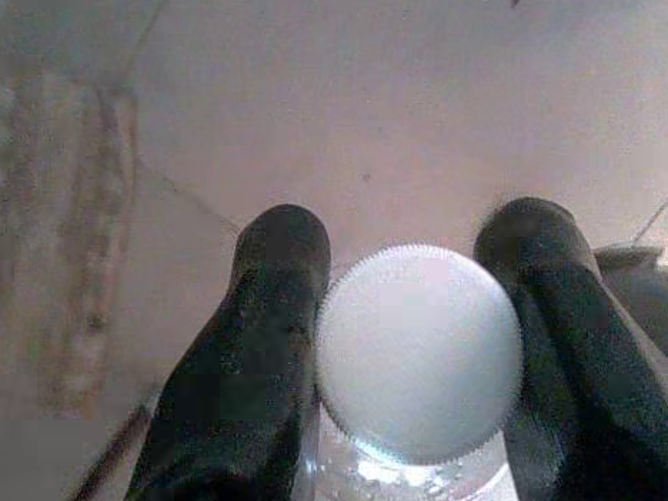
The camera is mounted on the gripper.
how far the white ribbed cap located at (420, 351) from the tiled floor located at (371, 57)
Use metres. No need to be exact. -> Looks like 0.59 m.
Please tell me whether the tiled floor located at (371, 57) or the white ribbed cap located at (420, 351) is farther from the camera. -> The tiled floor is further away.
How far away does point (570, 170) sit from the point where this was shot? Use metres. No need to be exact. -> It's roughly 0.61 m from the lens.
Let me know the depth of point (590, 120). Use metres. No need to be exact. -> Approximately 0.60 m.
